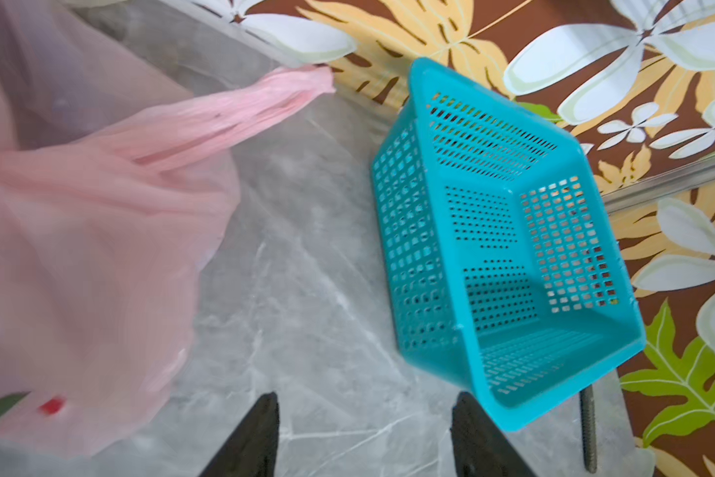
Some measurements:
Operator: Along the gripper's axis, how far is the teal basket at pixel (507, 241) ahead of the jaws?
[a] 72.7 centimeters [b] 16.7 centimeters [c] 34.8 centimeters [d] 8.0 centimeters
Robot: [c] 34.8 centimeters
Operator: Moving forward 1 centimeter along where it's aimed, does the hand stay short of the pink bag at pixel (47, 241)?
[a] Yes [b] No
Robot: [a] Yes
Operator: Give me the in-plane correction for aiming the gripper at the pink bag at pixel (47, 241).
[a] left: 9.8 centimeters, down: 3.8 centimeters [b] right: 9.8 centimeters, up: 3.8 centimeters [c] left: 9.8 centimeters, up: 3.8 centimeters [d] right: 9.8 centimeters, down: 3.8 centimeters
Robot: [c] left: 9.8 centimeters, up: 3.8 centimeters
Operator: To get my fingers lined up with the teal basket at pixel (507, 241), which way and how far do I move sideways?
[a] right: 20.4 centimeters [b] left: 20.4 centimeters
Robot: [a] right: 20.4 centimeters
